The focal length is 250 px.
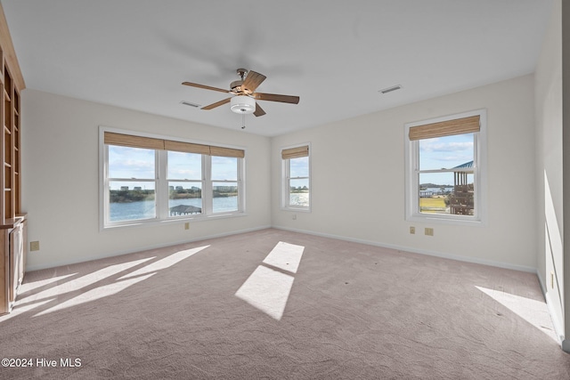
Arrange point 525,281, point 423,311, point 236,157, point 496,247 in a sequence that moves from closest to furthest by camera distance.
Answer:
point 423,311 → point 525,281 → point 496,247 → point 236,157

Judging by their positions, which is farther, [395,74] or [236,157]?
[236,157]

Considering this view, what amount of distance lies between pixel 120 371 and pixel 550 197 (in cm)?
353

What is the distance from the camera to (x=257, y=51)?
2.51m

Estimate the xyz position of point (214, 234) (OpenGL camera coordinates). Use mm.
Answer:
(-1542, -970, -5484)

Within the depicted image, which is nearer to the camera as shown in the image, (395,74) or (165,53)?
(165,53)

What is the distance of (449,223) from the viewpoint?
3793 millimetres

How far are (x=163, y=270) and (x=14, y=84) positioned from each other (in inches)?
111

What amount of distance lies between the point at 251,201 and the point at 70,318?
433 centimetres

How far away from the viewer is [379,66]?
9.40 feet

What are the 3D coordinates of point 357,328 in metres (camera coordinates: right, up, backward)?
(0.57, -1.09, -1.97)

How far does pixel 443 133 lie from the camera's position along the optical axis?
3822 mm

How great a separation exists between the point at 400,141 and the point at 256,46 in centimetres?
295

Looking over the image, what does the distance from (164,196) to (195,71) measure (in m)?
2.72

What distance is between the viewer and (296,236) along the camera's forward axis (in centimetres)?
556

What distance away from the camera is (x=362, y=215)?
190 inches

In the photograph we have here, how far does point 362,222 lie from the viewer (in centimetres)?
482

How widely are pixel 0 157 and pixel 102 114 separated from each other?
2075 millimetres

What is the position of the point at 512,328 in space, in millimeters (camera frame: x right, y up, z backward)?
(1767, -1079, -1955)

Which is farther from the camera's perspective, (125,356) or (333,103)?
(333,103)

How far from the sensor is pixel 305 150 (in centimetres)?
585

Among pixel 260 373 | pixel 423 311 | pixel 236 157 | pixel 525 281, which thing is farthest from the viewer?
pixel 236 157

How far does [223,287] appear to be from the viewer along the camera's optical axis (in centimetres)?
278
